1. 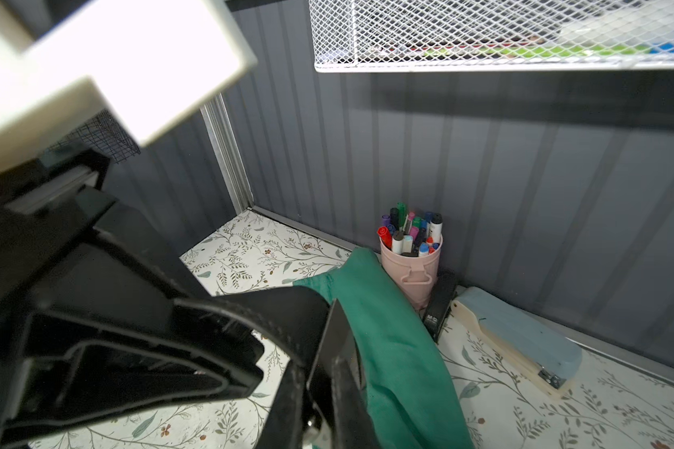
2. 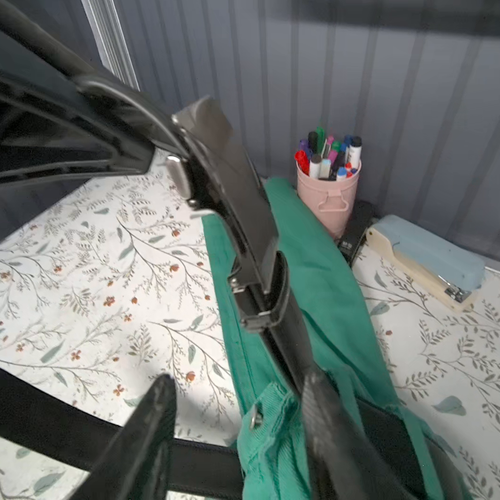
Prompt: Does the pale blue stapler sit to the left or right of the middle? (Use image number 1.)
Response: right

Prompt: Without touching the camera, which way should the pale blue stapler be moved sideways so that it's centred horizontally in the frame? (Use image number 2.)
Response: left

